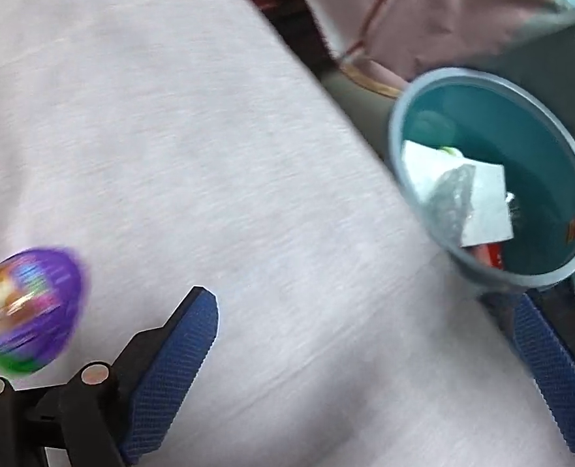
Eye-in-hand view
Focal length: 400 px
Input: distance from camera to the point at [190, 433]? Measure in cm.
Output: Close to 15.6 cm.
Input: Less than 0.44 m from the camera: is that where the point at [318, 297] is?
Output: yes
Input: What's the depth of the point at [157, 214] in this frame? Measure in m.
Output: 0.191 m, roughly.
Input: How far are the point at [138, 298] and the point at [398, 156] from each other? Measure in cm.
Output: About 22.1 cm.
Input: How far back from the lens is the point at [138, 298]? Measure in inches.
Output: Maybe 6.9 in.
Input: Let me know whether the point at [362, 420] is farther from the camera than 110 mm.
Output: yes
